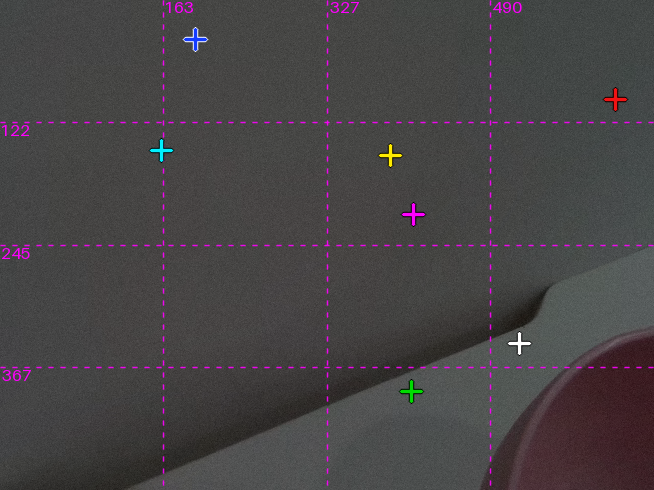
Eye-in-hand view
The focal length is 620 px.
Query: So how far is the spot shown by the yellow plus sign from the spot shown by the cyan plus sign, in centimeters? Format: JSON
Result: {"result_cm": 11.2}
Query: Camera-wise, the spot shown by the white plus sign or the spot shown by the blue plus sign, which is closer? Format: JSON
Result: {"result": "spot shown by the blue plus sign"}
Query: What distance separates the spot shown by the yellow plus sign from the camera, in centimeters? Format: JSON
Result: {"result_cm": 29.5}
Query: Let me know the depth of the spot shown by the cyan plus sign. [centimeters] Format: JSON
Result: {"result_cm": 23.2}
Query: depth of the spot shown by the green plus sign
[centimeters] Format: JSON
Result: {"result_cm": 40.1}
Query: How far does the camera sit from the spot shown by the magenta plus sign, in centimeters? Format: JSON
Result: {"result_cm": 33.7}
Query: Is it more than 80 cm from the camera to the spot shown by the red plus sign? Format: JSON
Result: {"result": false}
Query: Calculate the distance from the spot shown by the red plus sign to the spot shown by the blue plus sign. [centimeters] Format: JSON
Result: {"result_cm": 25.8}
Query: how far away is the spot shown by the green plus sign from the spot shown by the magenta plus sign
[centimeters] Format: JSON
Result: {"result_cm": 12.8}
